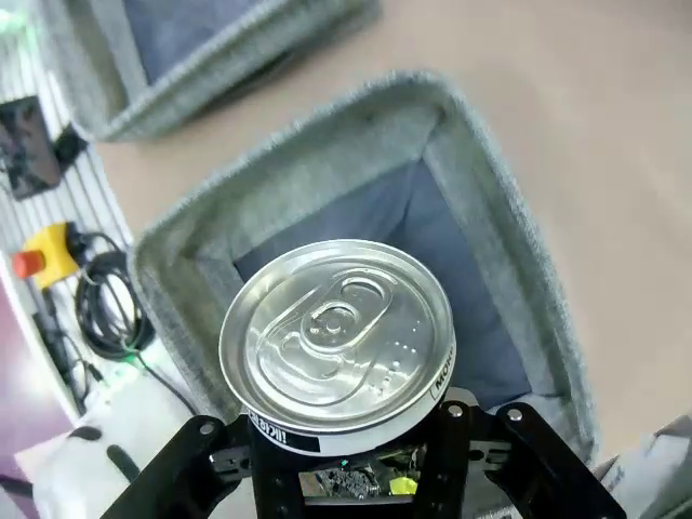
Input: Next: point column 583, row 322 or the dented dark can @ column 337, row 333, which is closer to the camera? Format: JSON
Output: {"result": "dented dark can @ column 337, row 333"}
Input: What's the camera's distance to point column 282, row 486, in centimeters? Format: JSON
Output: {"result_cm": 7.9}
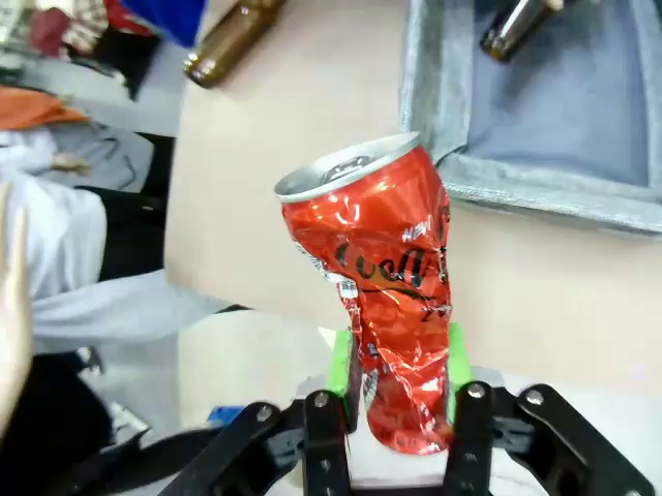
Input: Next: the red can @ column 378, row 278 or point column 47, row 96, which is closer to the camera? Format: JSON
Output: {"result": "red can @ column 378, row 278"}
Input: What's the camera's distance to point column 164, row 16, in centimeters? Format: JSON
Output: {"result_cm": 50.3}
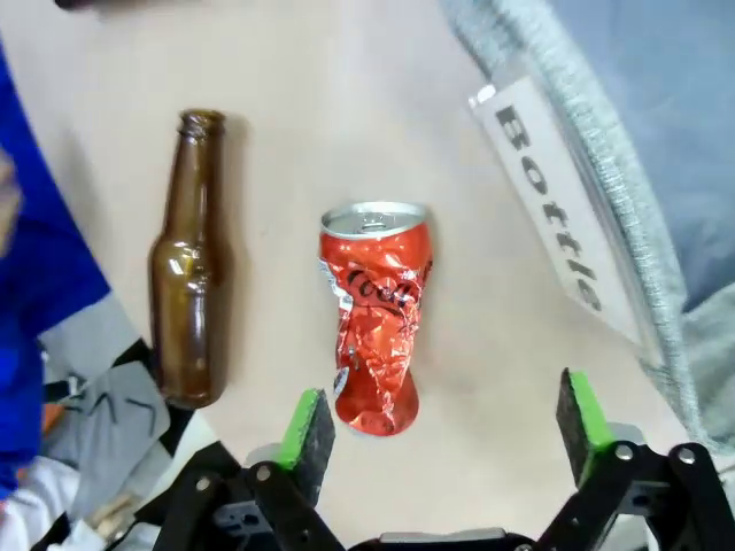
Input: Next: point column 459, row 84 or point column 120, row 443, which is closer to the camera? Format: JSON
Output: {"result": "point column 459, row 84"}
Input: What's the camera's distance to the red can @ column 378, row 346, in centimeters? Format: JSON
Output: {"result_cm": 20.3}
